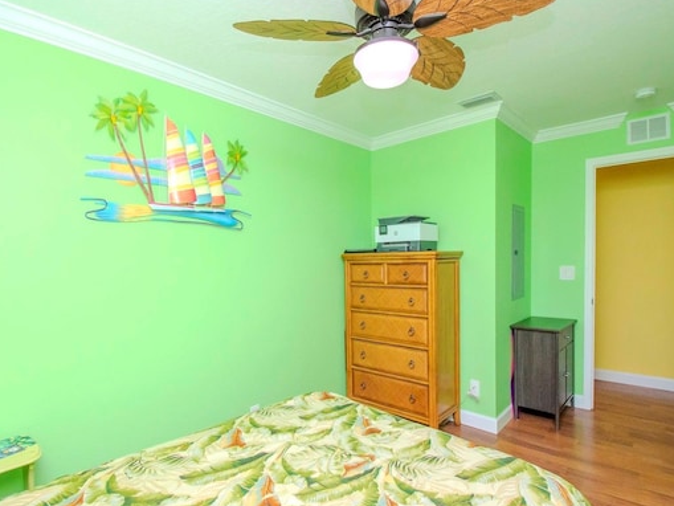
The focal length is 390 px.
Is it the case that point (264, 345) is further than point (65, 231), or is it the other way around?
point (264, 345)

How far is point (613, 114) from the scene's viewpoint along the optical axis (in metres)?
3.19

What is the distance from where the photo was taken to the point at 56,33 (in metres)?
1.84

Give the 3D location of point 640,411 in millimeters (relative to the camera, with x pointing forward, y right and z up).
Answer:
(3338, 2600, -1367)

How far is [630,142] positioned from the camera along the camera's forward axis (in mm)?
3219

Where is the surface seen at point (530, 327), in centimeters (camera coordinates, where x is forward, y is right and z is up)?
(310, 153, -60)

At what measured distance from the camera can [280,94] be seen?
2.65 meters

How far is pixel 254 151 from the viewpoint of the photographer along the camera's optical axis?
2.67 meters

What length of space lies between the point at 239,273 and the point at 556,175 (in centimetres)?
288

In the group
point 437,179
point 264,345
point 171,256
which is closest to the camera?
point 171,256

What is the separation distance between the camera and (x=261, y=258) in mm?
2680

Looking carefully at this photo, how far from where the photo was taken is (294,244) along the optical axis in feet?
9.57

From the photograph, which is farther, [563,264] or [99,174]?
[563,264]

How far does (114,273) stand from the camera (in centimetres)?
198

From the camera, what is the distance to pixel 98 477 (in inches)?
51.6

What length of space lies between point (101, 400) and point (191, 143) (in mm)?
1492

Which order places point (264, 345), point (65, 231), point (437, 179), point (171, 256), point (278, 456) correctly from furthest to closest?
1. point (437, 179)
2. point (264, 345)
3. point (171, 256)
4. point (65, 231)
5. point (278, 456)

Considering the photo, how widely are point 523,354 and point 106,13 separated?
3444 mm

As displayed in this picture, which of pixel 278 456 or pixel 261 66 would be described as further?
pixel 261 66

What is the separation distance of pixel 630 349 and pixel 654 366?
0.24 meters

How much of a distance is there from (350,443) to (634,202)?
4.20 meters

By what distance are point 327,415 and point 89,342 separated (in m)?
1.23

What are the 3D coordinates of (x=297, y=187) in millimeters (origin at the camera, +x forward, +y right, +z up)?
(2955, -303, 484)
